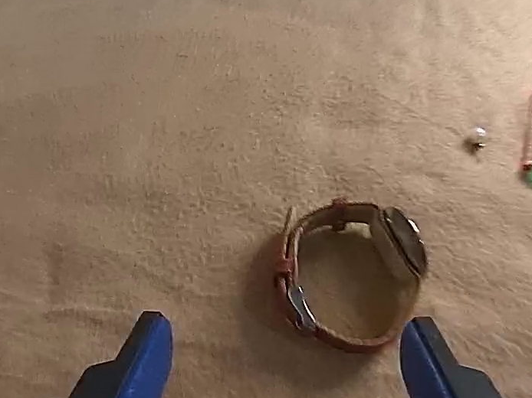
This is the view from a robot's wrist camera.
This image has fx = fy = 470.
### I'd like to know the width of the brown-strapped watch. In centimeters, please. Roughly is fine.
6

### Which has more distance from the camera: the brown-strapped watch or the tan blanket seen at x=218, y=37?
tan blanket

